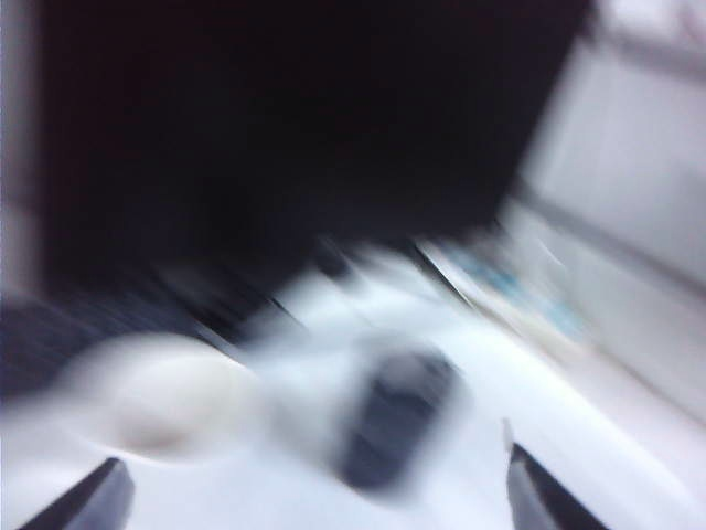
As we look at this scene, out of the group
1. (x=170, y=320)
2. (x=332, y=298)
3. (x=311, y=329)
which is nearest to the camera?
(x=170, y=320)

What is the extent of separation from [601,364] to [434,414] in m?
0.484

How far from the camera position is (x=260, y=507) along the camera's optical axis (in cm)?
35.1

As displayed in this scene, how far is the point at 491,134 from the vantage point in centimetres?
55.6

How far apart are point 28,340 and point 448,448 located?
35.7 centimetres

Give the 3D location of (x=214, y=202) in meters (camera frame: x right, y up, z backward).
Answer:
(-0.120, 0.052, -0.408)

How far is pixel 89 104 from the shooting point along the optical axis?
0.319 metres

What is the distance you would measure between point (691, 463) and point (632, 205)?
1.121 ft

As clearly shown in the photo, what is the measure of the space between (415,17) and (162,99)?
8.56 inches

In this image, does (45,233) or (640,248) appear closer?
(45,233)

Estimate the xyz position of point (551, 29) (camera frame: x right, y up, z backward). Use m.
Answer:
(0.195, 0.245, -0.522)

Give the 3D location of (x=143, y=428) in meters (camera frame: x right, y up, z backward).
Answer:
(-0.135, -0.100, -0.310)

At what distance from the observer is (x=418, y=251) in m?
0.761

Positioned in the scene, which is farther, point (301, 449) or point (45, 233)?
point (301, 449)

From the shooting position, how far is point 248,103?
0.378m

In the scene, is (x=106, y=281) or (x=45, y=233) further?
(x=106, y=281)

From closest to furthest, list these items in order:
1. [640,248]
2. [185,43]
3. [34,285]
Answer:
[185,43] < [34,285] < [640,248]

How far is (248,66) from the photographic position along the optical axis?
1.191 feet

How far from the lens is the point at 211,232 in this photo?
1.384 ft

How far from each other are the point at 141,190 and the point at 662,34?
0.679 meters

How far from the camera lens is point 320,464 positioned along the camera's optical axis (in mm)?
394

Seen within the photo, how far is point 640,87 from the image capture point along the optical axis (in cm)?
69.4
